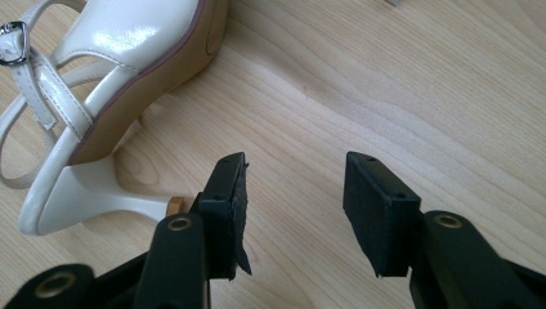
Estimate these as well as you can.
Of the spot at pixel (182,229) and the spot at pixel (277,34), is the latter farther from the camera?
Yes
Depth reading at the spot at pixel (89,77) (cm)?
Approx. 16.5 centimetres
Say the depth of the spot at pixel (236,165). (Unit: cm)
Approx. 9.4 centimetres
